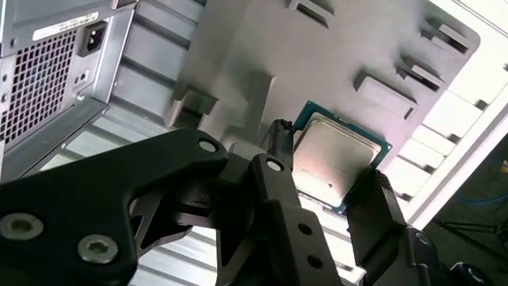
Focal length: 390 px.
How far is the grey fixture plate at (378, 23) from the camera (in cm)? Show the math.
Actual span: about 23.4 cm
Edges: (193, 42), (461, 68)
Span in the image = sqrt((461 - 193)^2 + (68 - 42)^2) = 269 px
Depth = focal length * actual span / span in the image = 390 * 23.4 / 269 = 33.9 cm
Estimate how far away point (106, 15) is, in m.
0.258
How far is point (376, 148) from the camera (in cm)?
15.2
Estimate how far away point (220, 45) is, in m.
0.327
